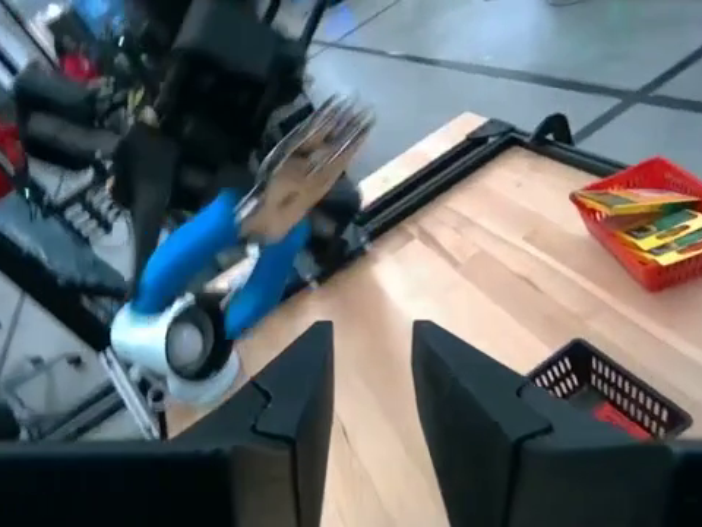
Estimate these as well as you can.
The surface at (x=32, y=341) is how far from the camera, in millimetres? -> 3065 mm
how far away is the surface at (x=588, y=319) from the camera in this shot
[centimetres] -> 52.2 cm
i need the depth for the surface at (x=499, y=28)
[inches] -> 138.7 in
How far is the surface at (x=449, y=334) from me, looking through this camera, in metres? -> 0.098 m
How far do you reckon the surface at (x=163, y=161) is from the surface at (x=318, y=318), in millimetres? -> 507 mm
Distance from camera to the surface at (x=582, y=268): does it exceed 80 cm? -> Nope
